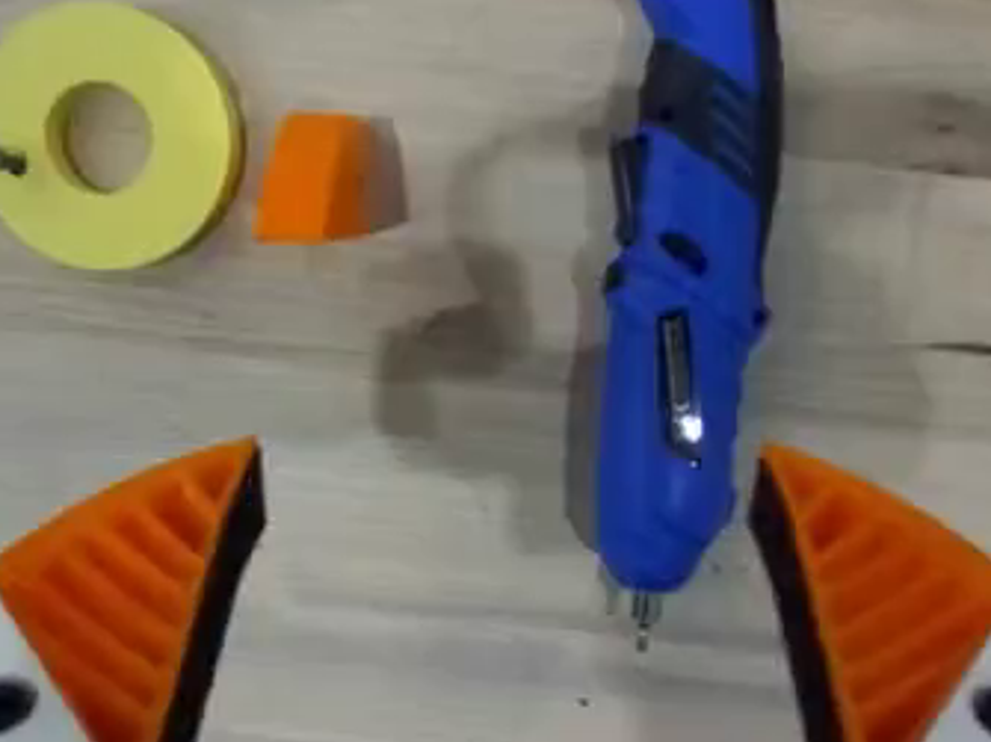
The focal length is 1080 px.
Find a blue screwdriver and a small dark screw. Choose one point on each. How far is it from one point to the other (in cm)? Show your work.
Blue screwdriver: at (696, 158), depth ≈ 34.2 cm
Small dark screw: at (7, 161), depth ≈ 36.1 cm
Difference in the image plane ≈ 22.6 cm
Depth difference = 36.1 - 34.2 = 1.9 cm
Distance = sqrt(difference in the image plane^2 + depth difference^2) = sqrt(22.6^2 + 1.9^2) = 22.7 cm
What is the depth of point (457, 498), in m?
0.402
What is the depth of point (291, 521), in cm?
40.4
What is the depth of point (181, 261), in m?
0.388
